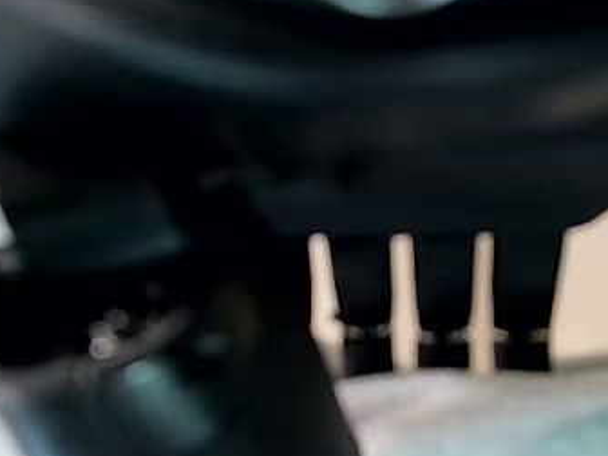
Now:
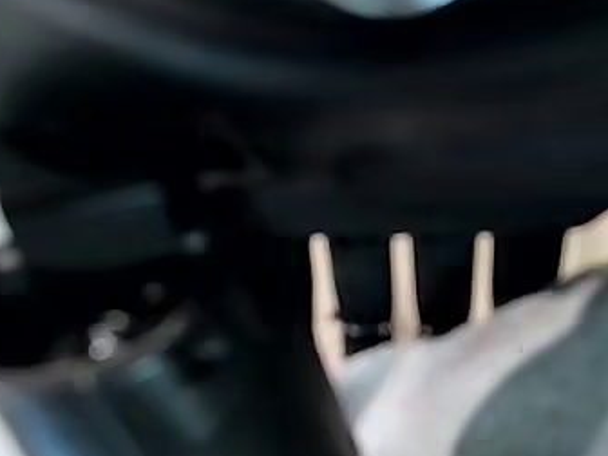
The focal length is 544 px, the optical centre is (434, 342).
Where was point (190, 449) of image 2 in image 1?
on the gripper
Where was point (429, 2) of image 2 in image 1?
moved
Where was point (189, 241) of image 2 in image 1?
on the gripper
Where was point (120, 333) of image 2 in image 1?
on the gripper
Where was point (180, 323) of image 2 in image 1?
on the gripper
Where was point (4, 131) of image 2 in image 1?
on the gripper
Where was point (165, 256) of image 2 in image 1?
on the gripper
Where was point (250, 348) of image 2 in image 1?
on the gripper
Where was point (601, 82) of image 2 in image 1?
on the gripper
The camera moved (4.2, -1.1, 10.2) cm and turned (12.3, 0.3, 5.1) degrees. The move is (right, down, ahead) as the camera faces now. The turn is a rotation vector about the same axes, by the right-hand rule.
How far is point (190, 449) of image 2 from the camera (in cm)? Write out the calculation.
In image 1: it moves with the camera, so can't triangulate
Depth by eye ≈ 6.5 cm
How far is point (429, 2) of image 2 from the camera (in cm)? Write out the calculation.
In image 1: it moved, so can't triangulate
Depth by eye ≈ 4.8 cm
